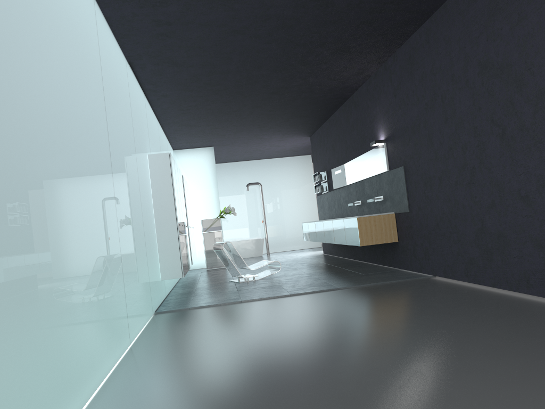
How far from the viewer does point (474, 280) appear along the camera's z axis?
20.7 feet

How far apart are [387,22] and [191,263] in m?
7.22

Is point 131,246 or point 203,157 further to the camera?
point 203,157

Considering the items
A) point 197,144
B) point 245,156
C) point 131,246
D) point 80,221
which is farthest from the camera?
point 245,156

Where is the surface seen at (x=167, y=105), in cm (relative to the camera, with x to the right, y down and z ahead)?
(-217, -225, 972)

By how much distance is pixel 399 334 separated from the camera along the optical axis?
4282 millimetres

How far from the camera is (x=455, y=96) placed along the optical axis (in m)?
6.28

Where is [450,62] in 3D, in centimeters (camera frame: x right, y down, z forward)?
(238, -205, 632)

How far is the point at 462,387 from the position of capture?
2873mm

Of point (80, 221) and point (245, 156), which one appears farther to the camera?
point (245, 156)

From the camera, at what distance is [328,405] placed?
2.83 meters

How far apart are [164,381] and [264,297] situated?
3.66 metres

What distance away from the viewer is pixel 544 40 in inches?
181

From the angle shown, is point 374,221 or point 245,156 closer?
point 374,221

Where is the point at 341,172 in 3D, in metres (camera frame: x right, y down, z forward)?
(1.74, -1.05, 11.84)

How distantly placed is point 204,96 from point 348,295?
16.5ft

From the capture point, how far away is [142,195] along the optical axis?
712 centimetres

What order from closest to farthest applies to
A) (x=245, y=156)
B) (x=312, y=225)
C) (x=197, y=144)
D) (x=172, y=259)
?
(x=172, y=259), (x=312, y=225), (x=197, y=144), (x=245, y=156)

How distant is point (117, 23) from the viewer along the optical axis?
19.2 feet

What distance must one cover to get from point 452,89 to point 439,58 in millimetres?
566

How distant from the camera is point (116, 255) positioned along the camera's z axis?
15.8 feet

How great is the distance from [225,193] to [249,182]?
1.06 metres

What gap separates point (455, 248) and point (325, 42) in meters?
3.64
